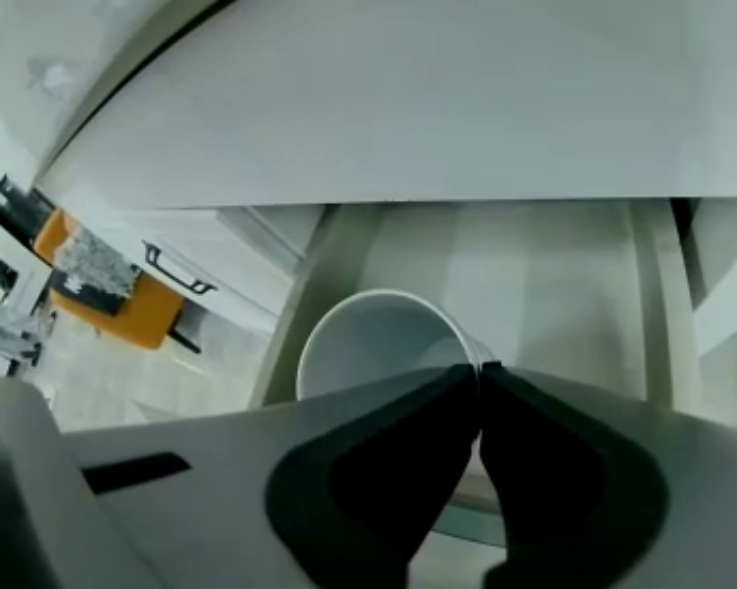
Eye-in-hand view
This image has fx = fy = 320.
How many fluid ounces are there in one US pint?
16 US fluid ounces

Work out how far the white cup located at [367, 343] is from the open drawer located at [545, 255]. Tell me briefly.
Somewhere around 153 mm.

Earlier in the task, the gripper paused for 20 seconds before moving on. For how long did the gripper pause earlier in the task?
20 seconds

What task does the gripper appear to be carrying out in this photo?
The gripper appears to be placing a white cup into an open drawer or taking it out.

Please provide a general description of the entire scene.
A gripper with dark fingertips holds a white cup at an open, pale drawer that otherwise looks empty. White cabinetry surrounds the drawer, and one front to the left has a dark handle. In the background on the left, an orange seat with items on it stands on a light floor.

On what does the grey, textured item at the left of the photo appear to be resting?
An orange seat

